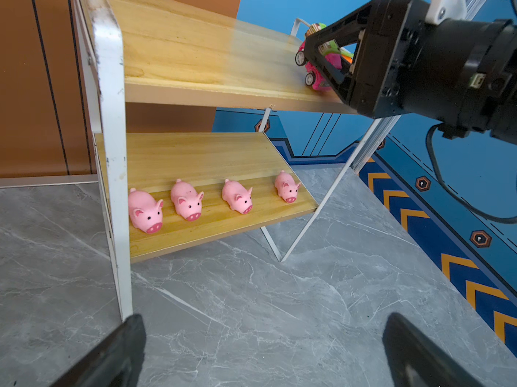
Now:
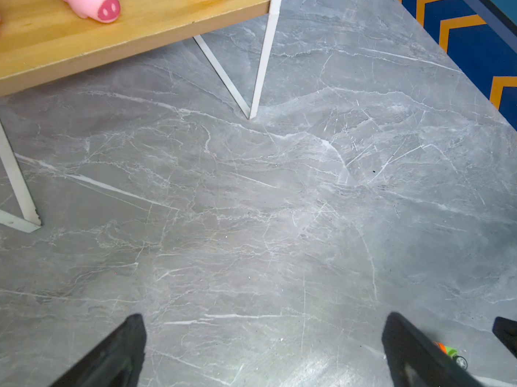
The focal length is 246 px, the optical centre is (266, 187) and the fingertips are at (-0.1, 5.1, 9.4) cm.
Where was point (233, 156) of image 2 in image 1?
[268, 289]
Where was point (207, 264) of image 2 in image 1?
[249, 380]
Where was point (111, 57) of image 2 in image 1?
[242, 231]
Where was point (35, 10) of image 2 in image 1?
[210, 203]
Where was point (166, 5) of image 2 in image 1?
[268, 206]
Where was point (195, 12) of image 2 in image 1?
[282, 211]
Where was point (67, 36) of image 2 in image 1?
[226, 219]
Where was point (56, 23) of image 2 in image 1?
[220, 211]
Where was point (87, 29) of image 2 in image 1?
[234, 215]
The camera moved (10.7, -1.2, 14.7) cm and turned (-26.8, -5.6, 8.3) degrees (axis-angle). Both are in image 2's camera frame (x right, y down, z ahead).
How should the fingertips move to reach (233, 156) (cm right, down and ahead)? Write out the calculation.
Match in image 1: (268, 289)
Lens distortion: small
Corrected for the turn = (268, 289) rotated by (26.8, 5.6, -8.3) degrees = (297, 166)
Shift in x = 297 - 233 = 64 px
Pixels from centre = 297 - 266 = 31 px
Depth = (focal length * move right - pixels from centre * move ahead) / shift = (246 * 10.7 - 31 * 14.7) / 64 = (2632.2 - 455.7) / 64 = 2176.5 / 64 = 34.0 cm
Right of the camera: about -4.6 cm
Down from the camera: about -3.9 cm
From the fingertips = (right, down, depth) - fingertips = (-4.6, -3.9, 34.0) - (-0.1, 5.1, 9.4) = (-4.5, -9.0, 24.6) cm
Is that point where the fingertips would close? no
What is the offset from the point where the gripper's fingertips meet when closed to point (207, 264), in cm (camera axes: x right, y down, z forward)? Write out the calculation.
Match in image 1: (249, 380)
Lens distortion: small
Corrected for the turn = (249, 380) rotated by (26.8, 5.6, -8.3) degrees = (290, 235)
Shift in x = 290 - 207 = 83 px
Pixels from centre = 290 - 266 = 24 px
Depth = (focal length * move right - pixels from centre * move ahead) / shift = (246 * 10.7 - 24 * 14.7) / 83 = (2632.2 - 352.8) / 83 = 2279.4 / 83 = 27.5 cm
Right of the camera: about -6.6 cm
Down from the camera: about 8.1 cm
From the fingertips = (right, down, depth) - fingertips = (-6.6, 8.1, 27.5) - (-0.1, 5.1, 9.4) = (-6.5, 3.0, 18.1) cm
Is that point where the fingertips would close? no
